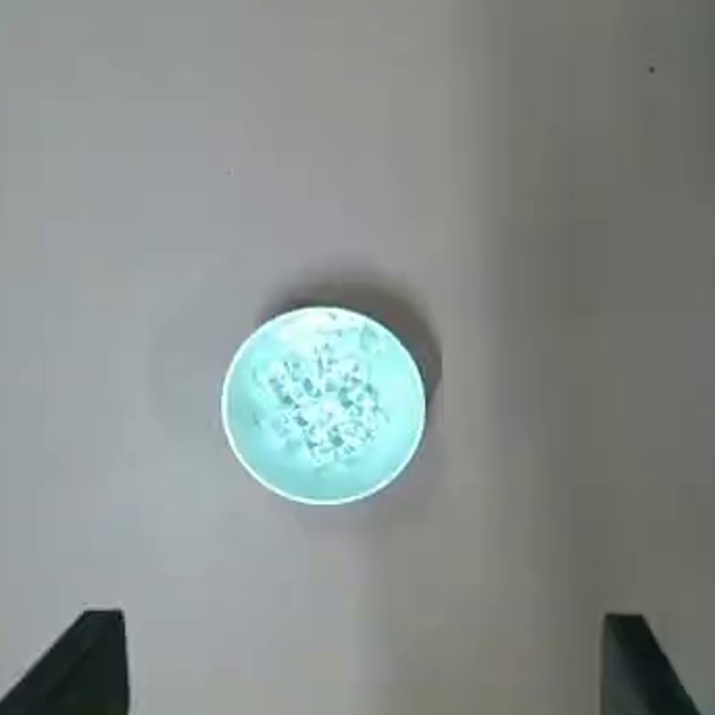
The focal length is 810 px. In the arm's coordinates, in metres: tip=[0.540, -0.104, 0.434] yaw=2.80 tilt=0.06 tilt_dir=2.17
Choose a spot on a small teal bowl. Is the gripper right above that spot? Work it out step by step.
Small teal bowl: pixel (322, 384)
Spot straight below the gripper: (379, 340)
Error right in the image ≈ -0.040 m
Error up in the image ≈ -0.032 m
Image right, in the arm's axes = (cos(yaw), sin(yaw)) = (cos(2.80), sin(2.80)) = (-0.942, 0.335)
Image up, in the arm's axes = (-sin(yaw), cos(yaw)) = (-0.335, -0.942)
Move = error right * image right + error up * image up = -0.040 * (-0.942, 0.335) + (-0.032) * (-0.335, -0.942) = (0.048, 0.017) m
New position = tip + move = (0.540, -0.104) + (0.048, 0.017) = (0.588, -0.087) m
Length of the move = sqrt(0.048^2 + 0.017^2) = 0.051 m
Lined up (within 0.02 m)? 0.051 >= 0.02, so no
